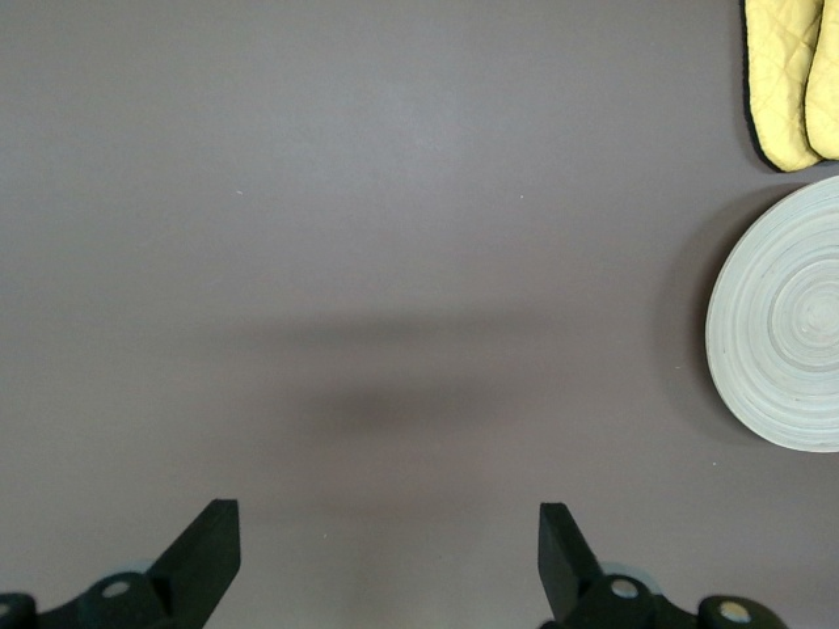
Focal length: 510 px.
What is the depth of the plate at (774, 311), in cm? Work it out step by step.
True size ≈ 25.2 cm
Edges: (772, 209), (772, 440)
Apparent size = 440 - 209 = 231 px
Depth = focal length * true size / apparent size = 510 * 25.2 / 231 = 55.6 cm
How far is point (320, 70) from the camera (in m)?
0.48
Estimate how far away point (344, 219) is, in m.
0.51
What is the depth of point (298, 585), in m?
0.59
